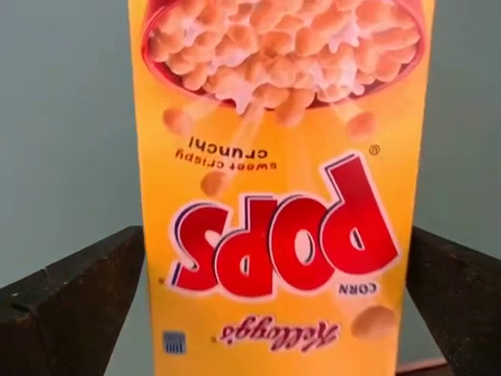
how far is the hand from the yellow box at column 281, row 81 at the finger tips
52 mm in a straight line.
